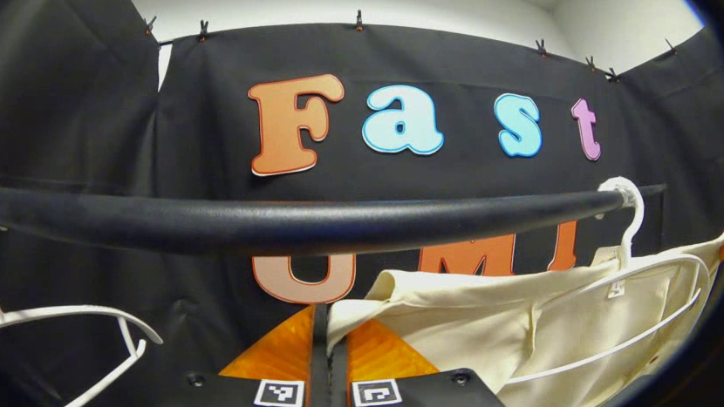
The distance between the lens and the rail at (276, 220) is 72mm.
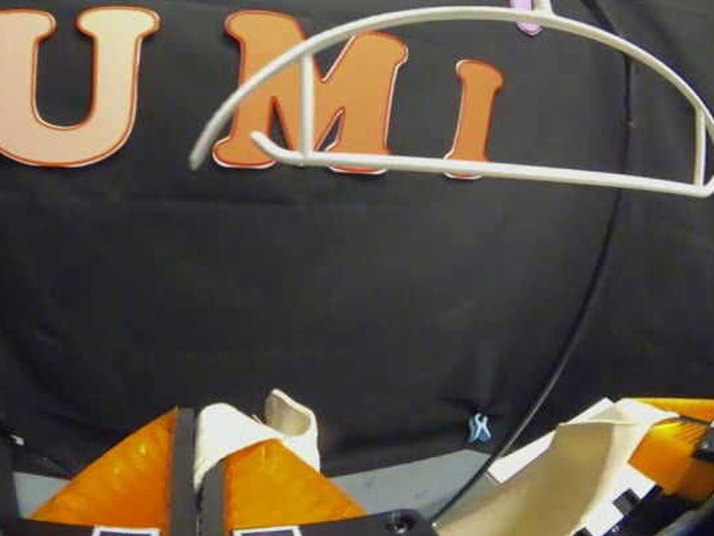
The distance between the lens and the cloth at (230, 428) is 127mm.
